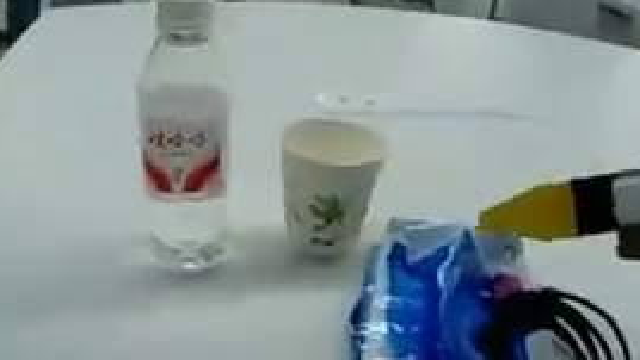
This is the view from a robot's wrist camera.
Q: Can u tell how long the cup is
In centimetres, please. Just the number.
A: 9.5
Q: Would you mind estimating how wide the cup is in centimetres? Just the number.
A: 5.6
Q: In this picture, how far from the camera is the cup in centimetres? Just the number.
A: 32.5
